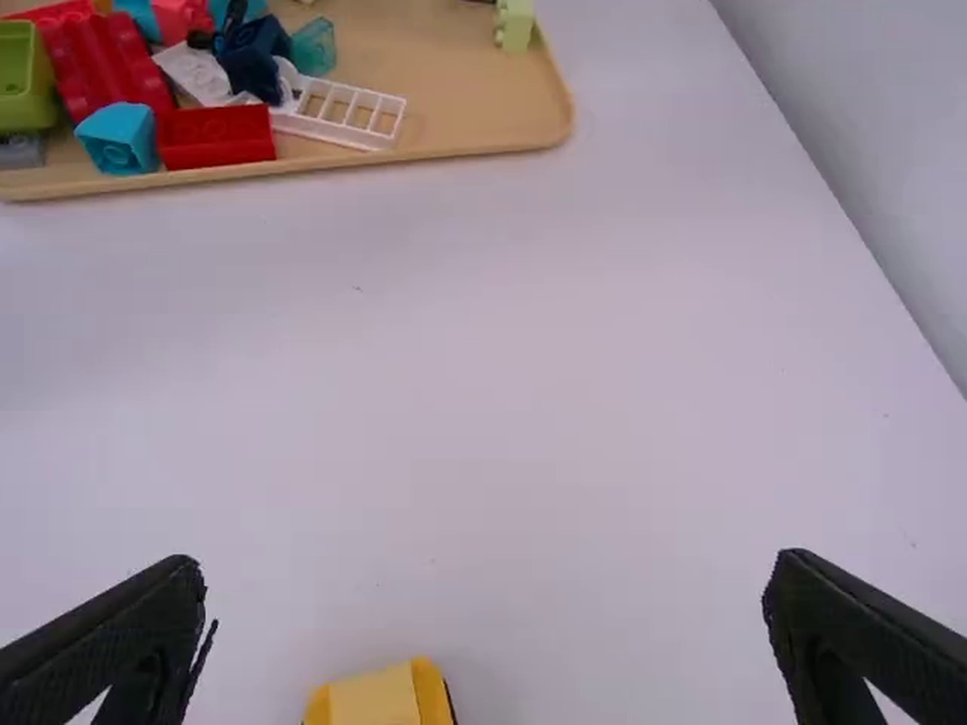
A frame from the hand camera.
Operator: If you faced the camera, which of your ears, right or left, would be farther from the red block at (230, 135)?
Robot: left
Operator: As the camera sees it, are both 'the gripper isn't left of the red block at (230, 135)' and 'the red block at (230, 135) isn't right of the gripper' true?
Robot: yes
